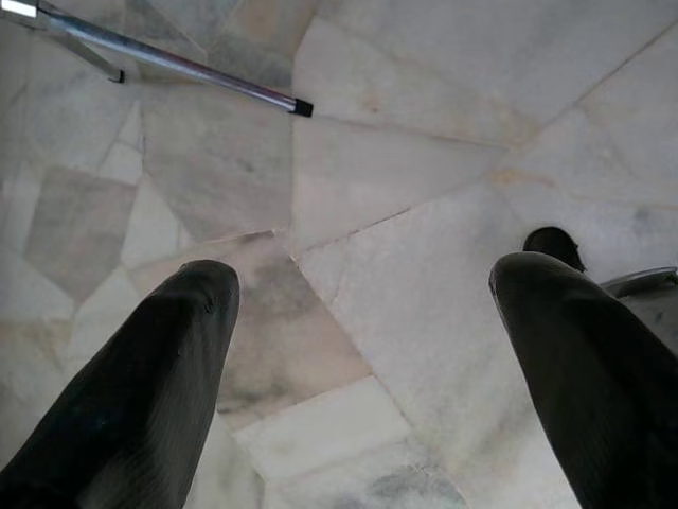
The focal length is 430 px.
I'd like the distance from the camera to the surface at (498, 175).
About 24.0 inches from the camera.
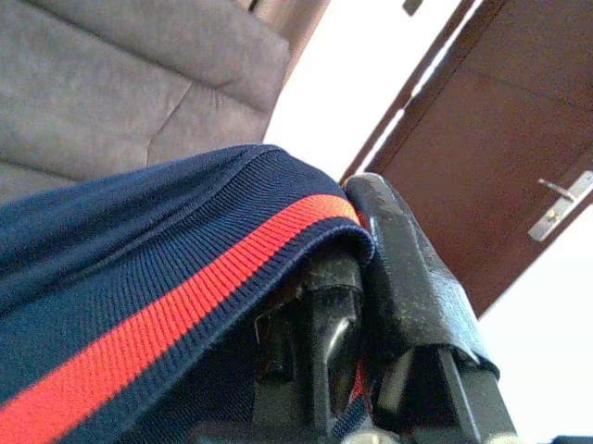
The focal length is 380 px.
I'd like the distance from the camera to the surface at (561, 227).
About 45.6 inches from the camera.
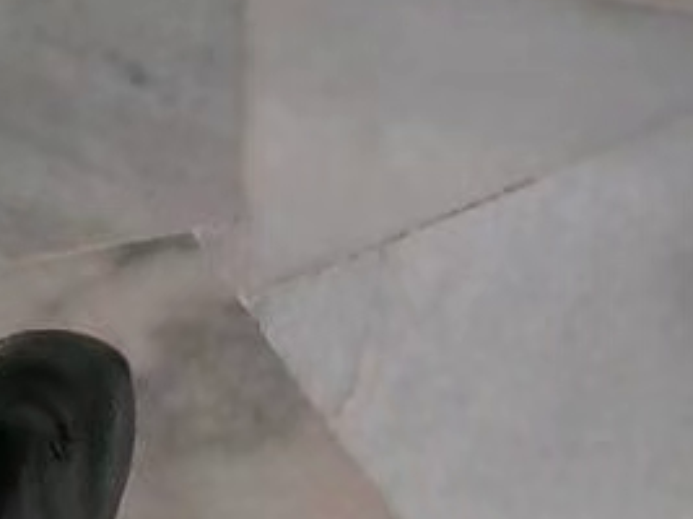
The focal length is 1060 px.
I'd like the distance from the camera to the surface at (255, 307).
About 27.7 inches from the camera.
